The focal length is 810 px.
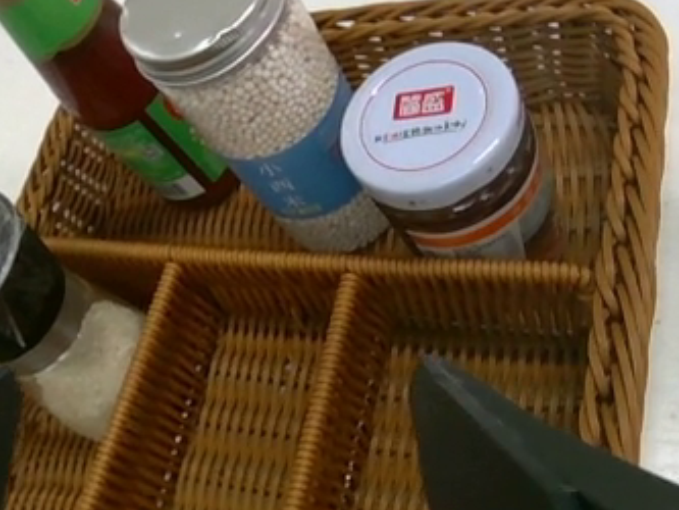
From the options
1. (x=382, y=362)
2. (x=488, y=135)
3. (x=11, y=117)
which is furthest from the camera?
(x=11, y=117)

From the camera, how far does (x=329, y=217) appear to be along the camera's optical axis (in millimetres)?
345

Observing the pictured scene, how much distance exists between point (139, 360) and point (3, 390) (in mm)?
196

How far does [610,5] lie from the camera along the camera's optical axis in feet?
1.06

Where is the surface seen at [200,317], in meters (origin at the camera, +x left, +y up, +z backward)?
(0.064, -0.029, -0.363)

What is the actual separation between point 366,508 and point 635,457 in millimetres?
112

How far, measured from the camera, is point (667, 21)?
0.39m

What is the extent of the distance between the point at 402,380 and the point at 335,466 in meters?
0.06

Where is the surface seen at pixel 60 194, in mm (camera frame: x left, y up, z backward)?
(147, 32, -409)

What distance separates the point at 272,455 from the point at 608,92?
20.7 cm

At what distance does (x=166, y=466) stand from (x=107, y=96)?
0.16 m

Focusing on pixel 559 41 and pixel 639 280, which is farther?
pixel 559 41

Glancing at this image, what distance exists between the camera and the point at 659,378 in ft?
1.02

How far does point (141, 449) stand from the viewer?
32.5 centimetres

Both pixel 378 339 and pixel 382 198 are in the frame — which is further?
pixel 378 339

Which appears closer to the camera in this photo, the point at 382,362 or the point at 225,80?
the point at 225,80

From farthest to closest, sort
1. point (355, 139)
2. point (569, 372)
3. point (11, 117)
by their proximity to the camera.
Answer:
point (11, 117) > point (569, 372) > point (355, 139)

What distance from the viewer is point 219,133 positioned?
0.29 metres

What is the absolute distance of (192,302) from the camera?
358 mm

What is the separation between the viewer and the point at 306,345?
360 millimetres

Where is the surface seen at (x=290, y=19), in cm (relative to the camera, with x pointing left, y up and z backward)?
(1.7, 7.9, -27.2)

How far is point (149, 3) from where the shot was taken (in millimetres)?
271
